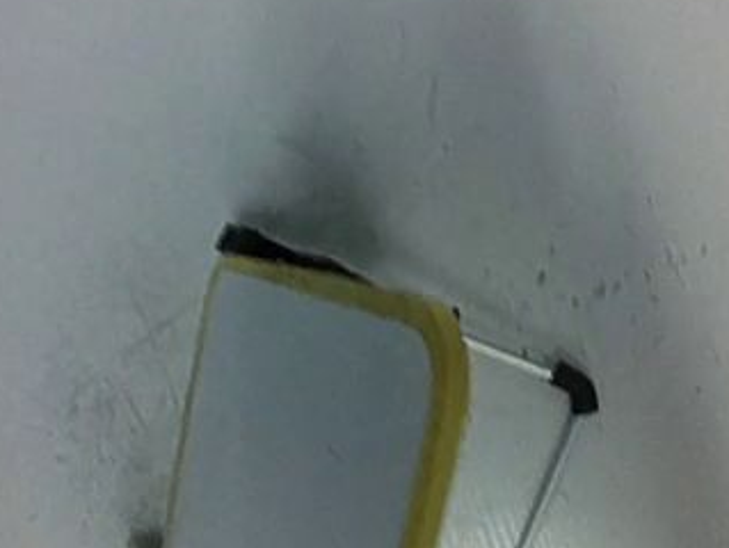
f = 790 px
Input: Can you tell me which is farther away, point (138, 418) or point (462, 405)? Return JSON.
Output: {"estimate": "point (138, 418)"}
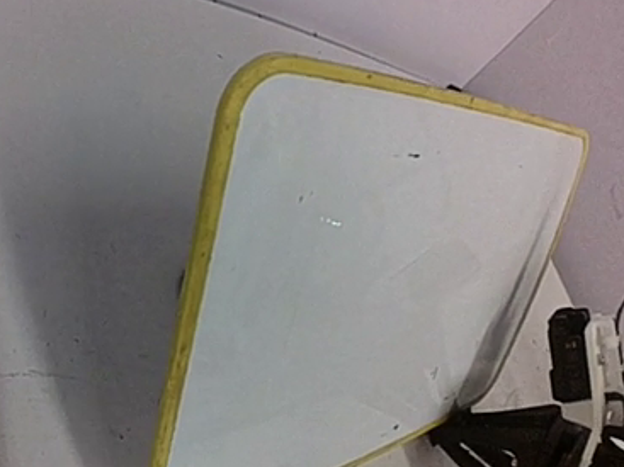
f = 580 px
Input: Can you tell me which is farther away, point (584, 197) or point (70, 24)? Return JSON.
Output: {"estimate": "point (584, 197)"}
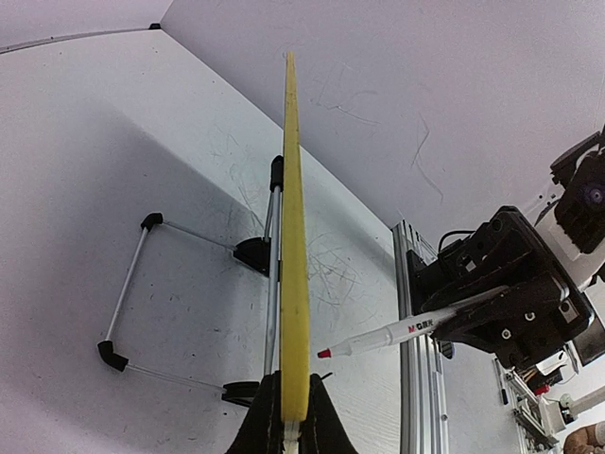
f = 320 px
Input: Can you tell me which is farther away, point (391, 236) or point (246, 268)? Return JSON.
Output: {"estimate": "point (391, 236)"}
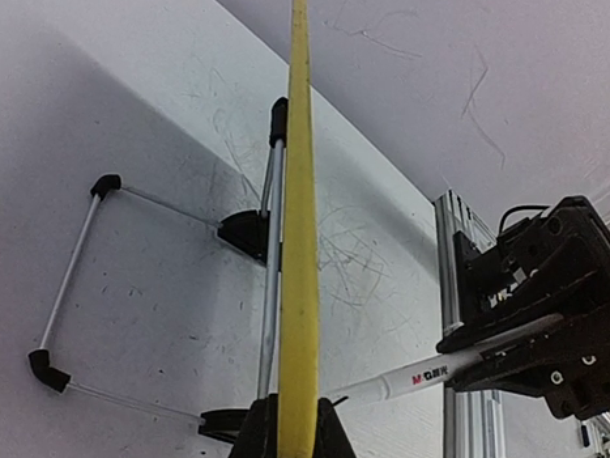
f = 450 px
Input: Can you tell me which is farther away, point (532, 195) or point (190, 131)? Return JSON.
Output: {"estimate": "point (532, 195)"}
